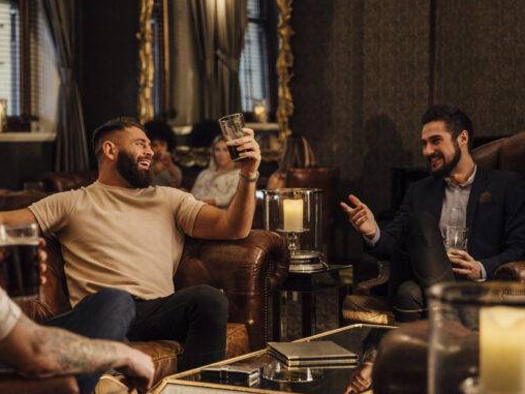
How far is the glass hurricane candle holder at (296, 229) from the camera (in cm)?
365.2
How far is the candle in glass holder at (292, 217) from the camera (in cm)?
361.1
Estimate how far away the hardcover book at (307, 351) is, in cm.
254.3
